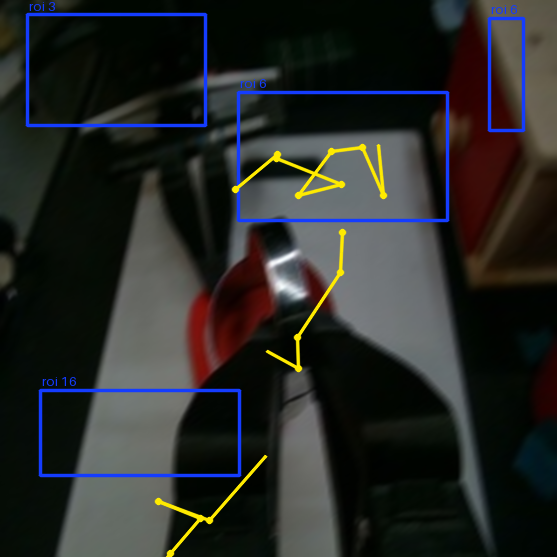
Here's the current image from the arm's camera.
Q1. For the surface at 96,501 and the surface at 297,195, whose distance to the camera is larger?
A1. surface at 297,195

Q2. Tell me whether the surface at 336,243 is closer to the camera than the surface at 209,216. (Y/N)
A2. N

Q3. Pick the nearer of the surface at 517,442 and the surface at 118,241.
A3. surface at 517,442

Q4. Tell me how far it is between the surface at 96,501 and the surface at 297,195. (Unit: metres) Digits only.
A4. 0.238

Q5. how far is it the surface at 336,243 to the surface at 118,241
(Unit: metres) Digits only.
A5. 0.196

